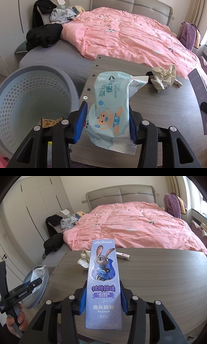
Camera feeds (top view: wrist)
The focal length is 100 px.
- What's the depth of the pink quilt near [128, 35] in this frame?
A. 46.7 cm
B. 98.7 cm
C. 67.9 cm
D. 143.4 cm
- C
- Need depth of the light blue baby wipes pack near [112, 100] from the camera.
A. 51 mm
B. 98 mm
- B
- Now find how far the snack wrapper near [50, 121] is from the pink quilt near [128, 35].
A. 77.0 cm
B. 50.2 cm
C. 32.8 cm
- A
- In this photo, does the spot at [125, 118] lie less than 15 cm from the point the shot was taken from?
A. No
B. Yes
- B
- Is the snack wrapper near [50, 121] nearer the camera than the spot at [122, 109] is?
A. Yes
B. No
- B
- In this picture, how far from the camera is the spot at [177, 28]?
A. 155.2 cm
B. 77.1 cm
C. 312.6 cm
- A
